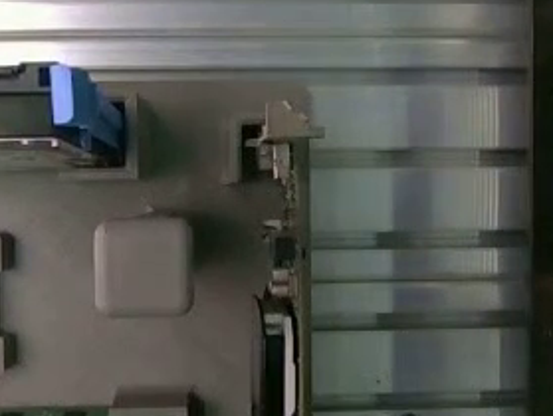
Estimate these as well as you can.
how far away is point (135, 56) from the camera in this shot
37.1 cm
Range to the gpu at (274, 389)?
29.8 cm
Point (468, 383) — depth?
38.8 cm
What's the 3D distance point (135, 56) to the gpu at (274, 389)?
17.3 cm
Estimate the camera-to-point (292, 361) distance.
29.8 cm
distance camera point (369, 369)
38.4 cm
